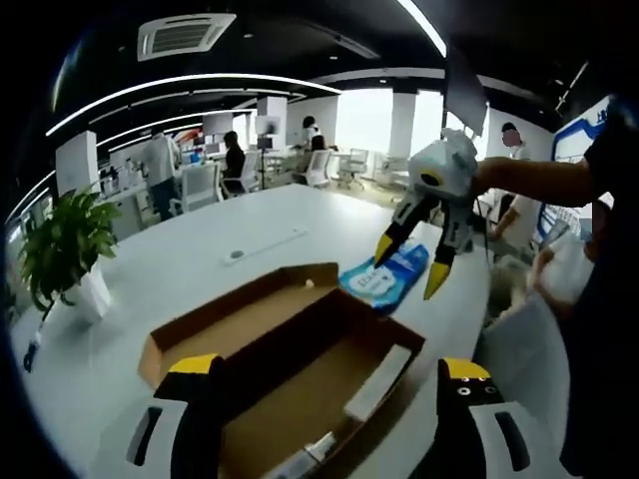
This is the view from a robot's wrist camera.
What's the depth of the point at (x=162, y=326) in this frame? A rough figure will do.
26 cm

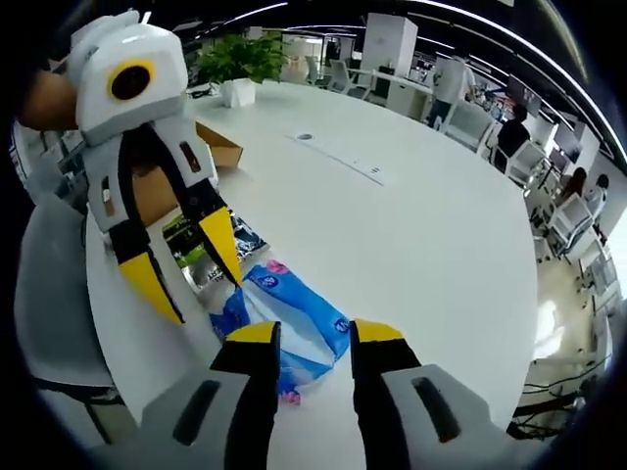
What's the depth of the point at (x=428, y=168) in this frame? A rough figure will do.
46 cm

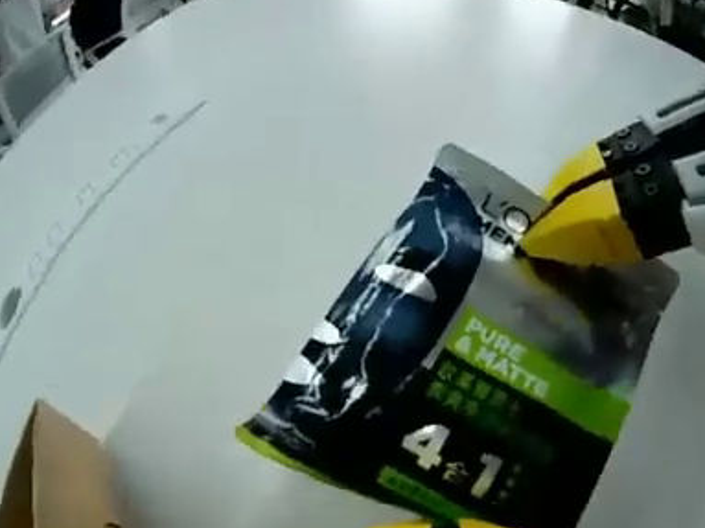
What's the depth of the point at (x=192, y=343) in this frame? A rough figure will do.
18 cm

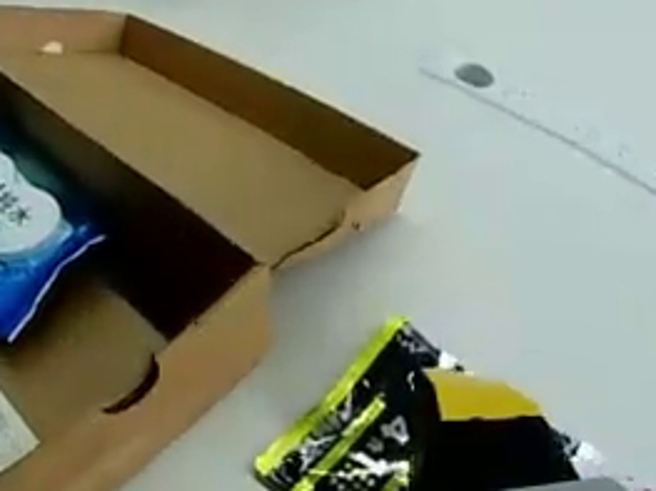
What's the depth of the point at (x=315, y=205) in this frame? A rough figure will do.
32 cm

